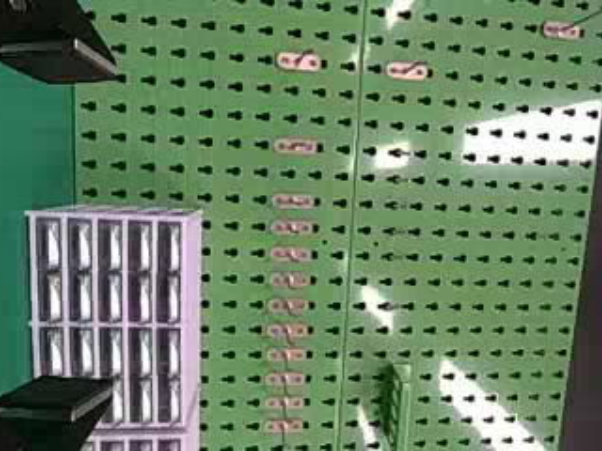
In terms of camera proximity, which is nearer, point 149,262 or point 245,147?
point 149,262

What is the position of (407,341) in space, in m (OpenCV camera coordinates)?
(0.214, 0.232, 0.806)

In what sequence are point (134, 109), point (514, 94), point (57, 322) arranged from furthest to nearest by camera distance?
1. point (514, 94)
2. point (134, 109)
3. point (57, 322)

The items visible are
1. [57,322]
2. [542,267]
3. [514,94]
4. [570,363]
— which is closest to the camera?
[57,322]

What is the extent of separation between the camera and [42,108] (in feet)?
1.979

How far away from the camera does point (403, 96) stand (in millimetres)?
764

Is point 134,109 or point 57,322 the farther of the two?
point 134,109

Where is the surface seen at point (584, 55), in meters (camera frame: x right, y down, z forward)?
(0.549, -0.330, 0.769)

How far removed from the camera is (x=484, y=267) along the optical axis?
803 millimetres

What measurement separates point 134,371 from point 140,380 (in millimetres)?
16

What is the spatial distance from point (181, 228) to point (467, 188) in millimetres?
536

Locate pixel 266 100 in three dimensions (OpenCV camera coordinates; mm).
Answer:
(-61, -223, 727)

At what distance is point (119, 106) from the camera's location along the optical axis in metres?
0.726

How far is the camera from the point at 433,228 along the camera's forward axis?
0.783 metres

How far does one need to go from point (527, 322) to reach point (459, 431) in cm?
27.1

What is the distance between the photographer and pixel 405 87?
2.450ft

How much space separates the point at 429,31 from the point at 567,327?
26.32 inches

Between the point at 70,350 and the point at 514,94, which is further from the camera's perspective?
the point at 514,94

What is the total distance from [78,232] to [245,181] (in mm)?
282

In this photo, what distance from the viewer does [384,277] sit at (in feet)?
2.575

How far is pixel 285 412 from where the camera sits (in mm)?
800

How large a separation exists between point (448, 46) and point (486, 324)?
552 mm

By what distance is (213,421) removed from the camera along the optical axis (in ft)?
2.586
